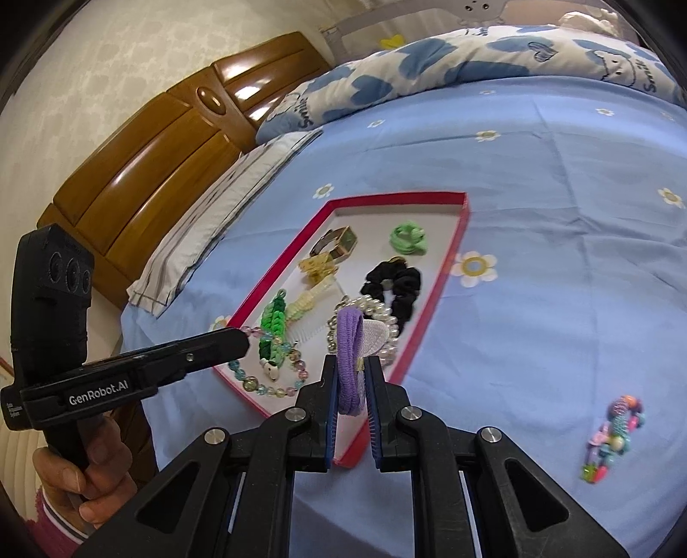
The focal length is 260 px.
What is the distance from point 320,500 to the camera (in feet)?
0.488

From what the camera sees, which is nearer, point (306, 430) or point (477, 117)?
point (306, 430)

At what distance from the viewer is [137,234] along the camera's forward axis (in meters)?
0.722

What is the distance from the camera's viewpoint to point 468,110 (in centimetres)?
43.8

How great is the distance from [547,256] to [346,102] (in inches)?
33.39

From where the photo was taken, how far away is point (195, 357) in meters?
0.128

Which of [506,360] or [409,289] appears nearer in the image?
[506,360]

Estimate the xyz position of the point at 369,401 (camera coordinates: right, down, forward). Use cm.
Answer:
(0.8, 3.9, 9.1)

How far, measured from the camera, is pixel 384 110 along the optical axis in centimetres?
65.3

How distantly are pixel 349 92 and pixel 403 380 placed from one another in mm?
913

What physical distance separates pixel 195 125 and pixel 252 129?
28.1 cm

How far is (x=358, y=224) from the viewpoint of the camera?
35.4 cm

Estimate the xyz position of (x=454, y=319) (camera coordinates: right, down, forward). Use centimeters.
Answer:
(8.6, 2.0, 20.5)

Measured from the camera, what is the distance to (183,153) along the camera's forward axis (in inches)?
31.28

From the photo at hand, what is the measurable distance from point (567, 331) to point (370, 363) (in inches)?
6.25

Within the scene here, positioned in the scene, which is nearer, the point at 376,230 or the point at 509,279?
the point at 509,279

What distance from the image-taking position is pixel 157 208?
0.767 metres

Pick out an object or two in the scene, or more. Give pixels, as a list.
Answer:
- beaded bracelet (261, 389)
- purple hair tie (350, 356)
